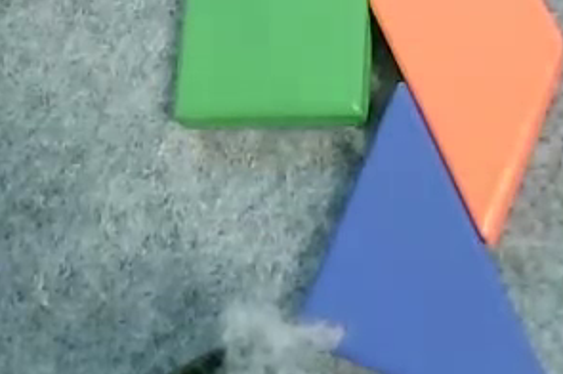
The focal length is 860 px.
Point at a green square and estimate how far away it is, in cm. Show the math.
Location: (275, 29)
Endpoints: (180, 28), (371, 28)
Apparent size = 371 - 180 = 191 px
Real size ≈ 3.7 cm
Depth = focal length · real size / apparent size = 860 · 3.7 / 191 = 16.7 cm
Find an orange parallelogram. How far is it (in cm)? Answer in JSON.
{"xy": [472, 86], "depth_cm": 14.2}
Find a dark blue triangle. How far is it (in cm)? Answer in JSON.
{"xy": [424, 296], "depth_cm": 13.8}
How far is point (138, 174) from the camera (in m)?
0.171
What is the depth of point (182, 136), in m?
0.169
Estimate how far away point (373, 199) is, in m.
0.144
